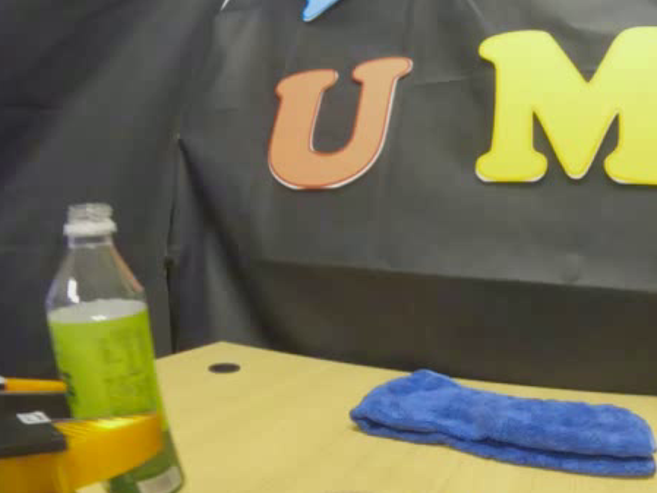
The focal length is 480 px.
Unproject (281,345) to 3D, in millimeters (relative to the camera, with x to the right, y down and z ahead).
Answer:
(-103, 227, 947)

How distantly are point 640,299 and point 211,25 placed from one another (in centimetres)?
133.2

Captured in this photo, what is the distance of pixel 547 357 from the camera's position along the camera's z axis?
24.32 inches

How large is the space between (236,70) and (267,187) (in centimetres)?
41.4

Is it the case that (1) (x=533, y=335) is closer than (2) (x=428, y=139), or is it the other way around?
(1) (x=533, y=335)

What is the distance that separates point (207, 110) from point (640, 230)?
1.030 m

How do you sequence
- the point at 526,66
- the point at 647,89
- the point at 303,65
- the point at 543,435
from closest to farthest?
the point at 543,435, the point at 647,89, the point at 526,66, the point at 303,65

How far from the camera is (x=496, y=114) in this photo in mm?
704

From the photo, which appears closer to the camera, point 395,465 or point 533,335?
point 395,465

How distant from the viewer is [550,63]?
0.650 meters

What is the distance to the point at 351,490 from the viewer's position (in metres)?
0.373

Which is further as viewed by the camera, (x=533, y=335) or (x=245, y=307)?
(x=245, y=307)

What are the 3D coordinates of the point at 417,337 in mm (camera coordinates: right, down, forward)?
(146, 171, 752)

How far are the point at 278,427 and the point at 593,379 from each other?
0.456 meters

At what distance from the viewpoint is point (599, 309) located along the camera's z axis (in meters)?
0.571

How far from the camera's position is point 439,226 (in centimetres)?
74.4

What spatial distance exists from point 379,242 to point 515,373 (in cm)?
34.3

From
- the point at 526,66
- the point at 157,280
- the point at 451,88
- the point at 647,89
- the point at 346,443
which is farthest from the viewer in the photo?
the point at 157,280

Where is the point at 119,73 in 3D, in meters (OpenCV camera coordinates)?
(-0.563, -0.495, 1.020)

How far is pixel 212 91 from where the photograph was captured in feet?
3.773

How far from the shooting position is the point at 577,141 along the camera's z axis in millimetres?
614

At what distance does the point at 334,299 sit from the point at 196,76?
0.828 meters

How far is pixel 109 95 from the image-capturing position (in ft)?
3.302
